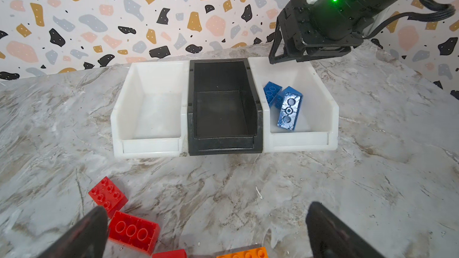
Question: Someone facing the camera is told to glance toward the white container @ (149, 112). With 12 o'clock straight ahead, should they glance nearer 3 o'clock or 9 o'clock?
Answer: 3 o'clock

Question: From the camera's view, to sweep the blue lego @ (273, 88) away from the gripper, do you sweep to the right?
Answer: yes

